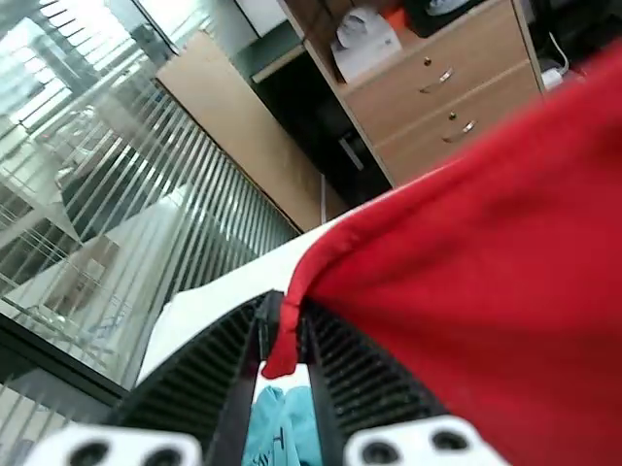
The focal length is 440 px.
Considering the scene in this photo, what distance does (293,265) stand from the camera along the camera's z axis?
0.65 meters

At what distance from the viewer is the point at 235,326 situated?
0.363 feet

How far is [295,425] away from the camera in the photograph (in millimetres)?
396

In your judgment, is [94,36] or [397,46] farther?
[397,46]

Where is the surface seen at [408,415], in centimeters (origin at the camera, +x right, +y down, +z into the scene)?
(1.8, 3.4, 8.1)

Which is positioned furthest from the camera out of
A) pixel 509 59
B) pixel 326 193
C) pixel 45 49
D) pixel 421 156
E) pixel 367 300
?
pixel 326 193

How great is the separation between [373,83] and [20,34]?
96.4 cm

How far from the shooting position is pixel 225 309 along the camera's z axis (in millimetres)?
670

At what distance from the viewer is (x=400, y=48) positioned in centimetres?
140.3

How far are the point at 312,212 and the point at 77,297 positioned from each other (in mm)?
1190

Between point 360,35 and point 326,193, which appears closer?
point 360,35

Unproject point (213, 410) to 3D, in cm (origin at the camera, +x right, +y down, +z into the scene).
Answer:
(-1.9, 3.4, 8.4)

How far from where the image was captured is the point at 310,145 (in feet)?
6.72

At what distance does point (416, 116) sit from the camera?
4.813 ft

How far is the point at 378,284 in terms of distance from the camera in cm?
13.4

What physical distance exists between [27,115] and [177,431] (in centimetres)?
93.7

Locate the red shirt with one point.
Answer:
(466, 252)

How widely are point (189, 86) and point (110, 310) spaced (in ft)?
2.62
